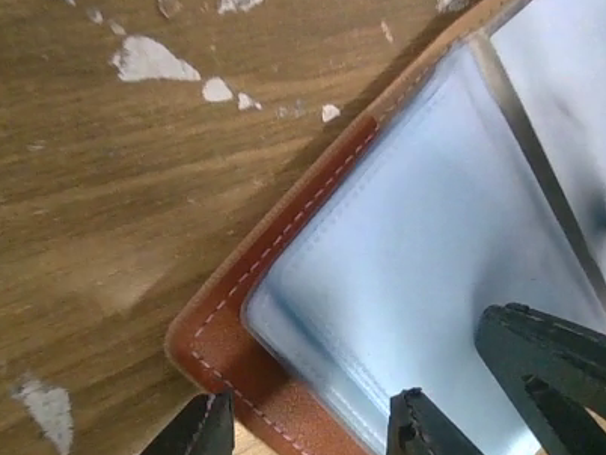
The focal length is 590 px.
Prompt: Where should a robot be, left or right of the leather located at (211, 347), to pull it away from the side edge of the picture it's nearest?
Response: right

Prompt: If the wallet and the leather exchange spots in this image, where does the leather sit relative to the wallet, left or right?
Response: right

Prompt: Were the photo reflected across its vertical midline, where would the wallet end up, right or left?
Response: left

